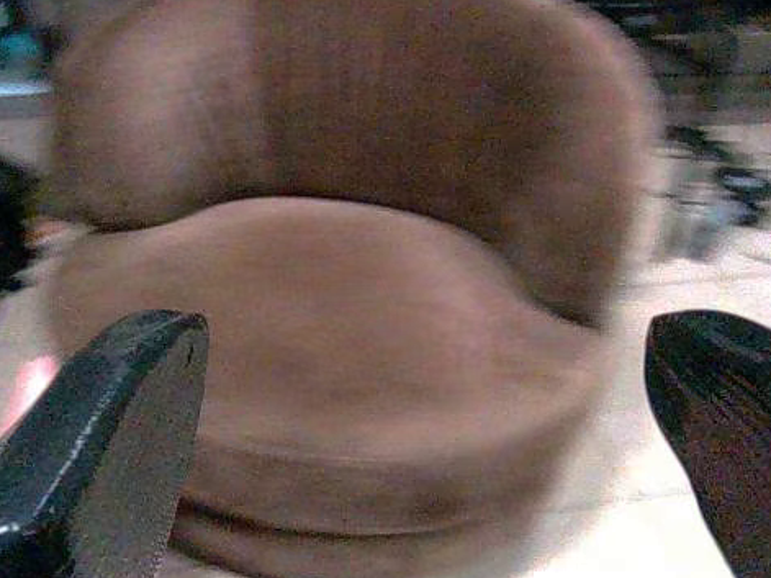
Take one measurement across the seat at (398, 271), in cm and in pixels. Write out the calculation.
Real size ~ 74.5 cm
Endpoints: (65, 259), (614, 279)
Size in the image = sqrt((614 - 65)**2 + (279 - 259)**2) = 549 px
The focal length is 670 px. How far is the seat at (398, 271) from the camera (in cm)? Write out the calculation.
Distance from the camera = focal length * real size / size in the image = 670 * 74.5 / 549 = 90.9 cm
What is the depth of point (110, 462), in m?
0.067
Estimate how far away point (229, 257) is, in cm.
89.8
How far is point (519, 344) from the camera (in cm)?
81.8
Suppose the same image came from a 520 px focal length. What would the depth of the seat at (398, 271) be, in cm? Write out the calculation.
Distance from the camera = focal length * real size / size in the image = 520 * 74.5 / 549 = 70.6 cm
